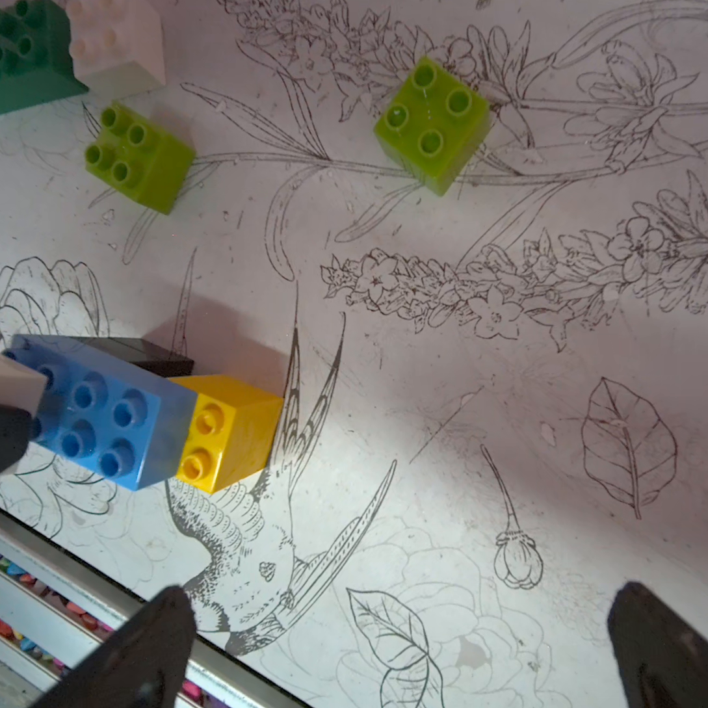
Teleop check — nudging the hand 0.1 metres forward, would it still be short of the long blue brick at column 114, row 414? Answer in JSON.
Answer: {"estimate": false}
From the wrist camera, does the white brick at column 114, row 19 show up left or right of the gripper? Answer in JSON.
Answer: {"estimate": "left"}
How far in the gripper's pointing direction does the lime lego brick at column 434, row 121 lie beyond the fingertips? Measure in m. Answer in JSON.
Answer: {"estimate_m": 0.120}
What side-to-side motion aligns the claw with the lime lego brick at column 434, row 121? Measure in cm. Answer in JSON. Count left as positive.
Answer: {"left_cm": -1.1}
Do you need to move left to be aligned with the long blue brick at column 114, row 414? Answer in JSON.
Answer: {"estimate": true}
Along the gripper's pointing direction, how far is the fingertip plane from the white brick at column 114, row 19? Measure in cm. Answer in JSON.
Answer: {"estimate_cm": 17.1}
